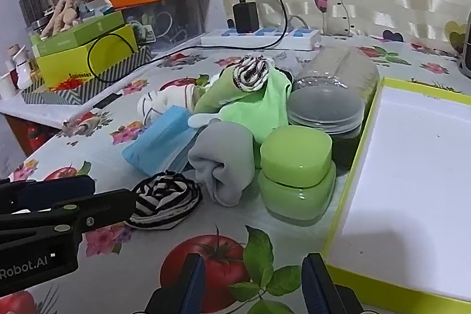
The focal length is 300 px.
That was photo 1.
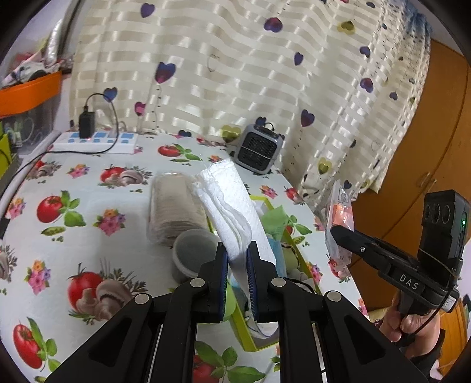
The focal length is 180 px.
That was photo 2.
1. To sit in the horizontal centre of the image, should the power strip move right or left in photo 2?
right
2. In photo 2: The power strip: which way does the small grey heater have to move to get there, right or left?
left
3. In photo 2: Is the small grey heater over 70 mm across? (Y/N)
Y
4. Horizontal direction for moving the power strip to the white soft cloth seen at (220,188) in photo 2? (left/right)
right
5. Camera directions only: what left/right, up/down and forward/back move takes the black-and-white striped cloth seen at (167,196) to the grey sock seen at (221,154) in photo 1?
47 mm right, 32 mm up and 18 mm back
